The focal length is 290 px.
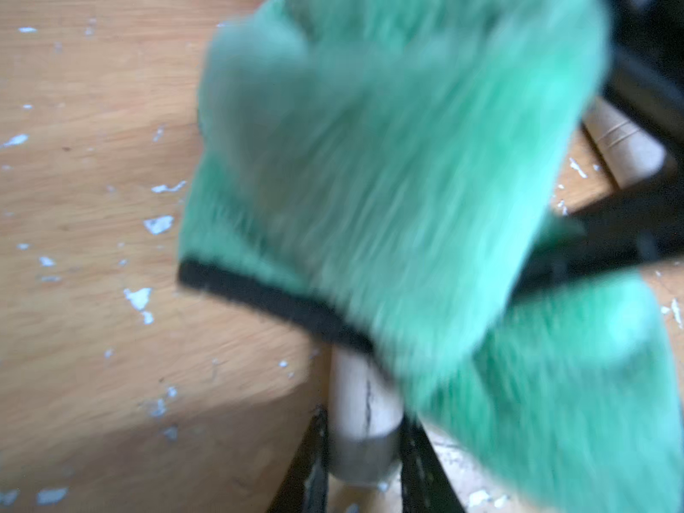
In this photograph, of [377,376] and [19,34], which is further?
[19,34]

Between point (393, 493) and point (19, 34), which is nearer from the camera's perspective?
point (393, 493)

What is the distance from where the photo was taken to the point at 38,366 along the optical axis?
9.4 centimetres

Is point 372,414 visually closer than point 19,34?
Yes

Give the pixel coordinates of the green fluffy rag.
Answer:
[382, 178]

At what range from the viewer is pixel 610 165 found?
144 mm

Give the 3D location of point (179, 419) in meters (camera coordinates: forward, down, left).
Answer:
(0.094, 0.049, 0.051)

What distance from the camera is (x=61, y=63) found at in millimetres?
120

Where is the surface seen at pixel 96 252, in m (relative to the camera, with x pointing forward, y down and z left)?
(0.104, -0.001, 0.084)

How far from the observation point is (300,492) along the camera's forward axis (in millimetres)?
63

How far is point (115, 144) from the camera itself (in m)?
0.115

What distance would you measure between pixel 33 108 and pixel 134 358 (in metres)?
0.096

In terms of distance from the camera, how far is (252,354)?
0.102 m

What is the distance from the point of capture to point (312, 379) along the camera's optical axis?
4.01 inches

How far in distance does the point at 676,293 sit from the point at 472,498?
145 mm

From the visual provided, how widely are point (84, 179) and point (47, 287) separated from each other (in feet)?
0.122

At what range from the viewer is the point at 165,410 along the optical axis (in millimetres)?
94
